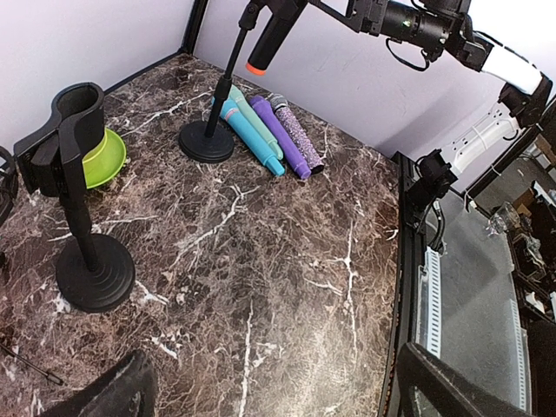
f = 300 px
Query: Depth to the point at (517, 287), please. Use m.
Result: Somewhere near 0.684 m.
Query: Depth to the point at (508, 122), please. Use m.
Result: Somewhere near 0.457 m.
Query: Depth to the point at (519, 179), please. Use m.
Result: Somewhere near 3.489 m.
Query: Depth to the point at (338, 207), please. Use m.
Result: Somewhere near 0.584 m.
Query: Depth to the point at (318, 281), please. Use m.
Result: Somewhere near 0.460 m.
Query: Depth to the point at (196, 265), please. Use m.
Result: Somewhere near 0.404 m.
